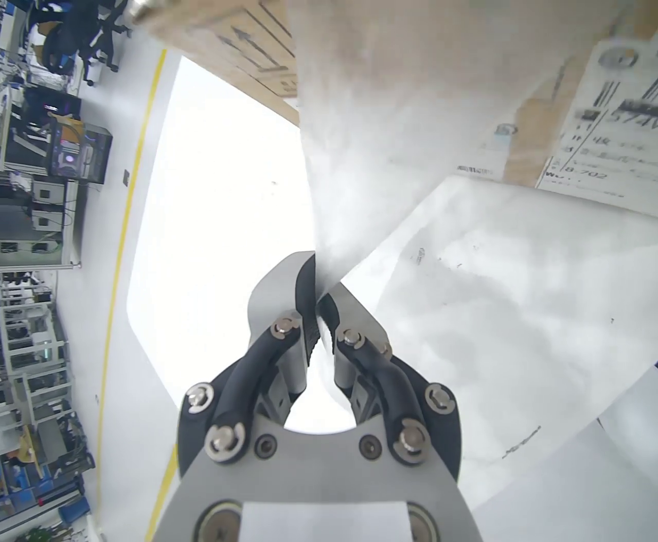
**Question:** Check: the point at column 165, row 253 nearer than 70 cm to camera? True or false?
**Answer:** True.

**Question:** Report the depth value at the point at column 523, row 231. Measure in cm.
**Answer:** 15.7 cm.

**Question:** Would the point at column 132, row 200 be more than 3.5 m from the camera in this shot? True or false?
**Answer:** False.

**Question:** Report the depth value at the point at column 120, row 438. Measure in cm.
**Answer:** 220.2 cm.

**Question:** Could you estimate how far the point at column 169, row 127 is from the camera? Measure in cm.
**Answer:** 36.4 cm.

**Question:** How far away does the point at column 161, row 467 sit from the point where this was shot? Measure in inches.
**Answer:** 68.1 in.

